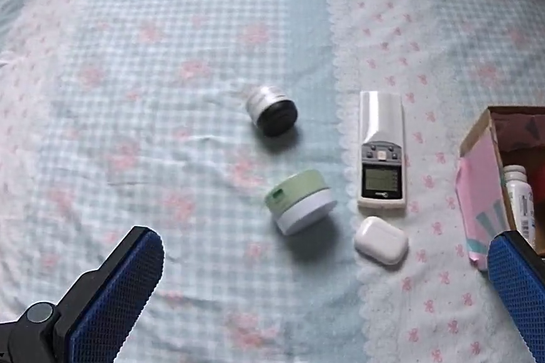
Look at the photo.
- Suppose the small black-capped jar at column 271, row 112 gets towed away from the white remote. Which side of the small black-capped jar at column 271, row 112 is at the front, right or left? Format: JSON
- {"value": "left"}
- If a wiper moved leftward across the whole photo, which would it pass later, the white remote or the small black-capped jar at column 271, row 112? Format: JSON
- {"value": "the small black-capped jar"}
